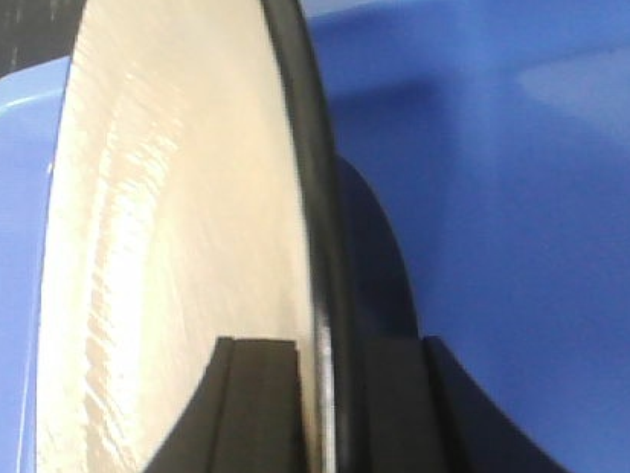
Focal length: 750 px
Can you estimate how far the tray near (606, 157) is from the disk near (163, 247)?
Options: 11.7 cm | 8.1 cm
11.7 cm
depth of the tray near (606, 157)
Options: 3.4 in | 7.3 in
7.3 in
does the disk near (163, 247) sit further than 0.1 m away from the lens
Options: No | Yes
Yes
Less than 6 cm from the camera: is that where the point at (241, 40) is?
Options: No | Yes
No
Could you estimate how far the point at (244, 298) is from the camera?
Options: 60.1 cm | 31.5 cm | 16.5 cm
16.5 cm
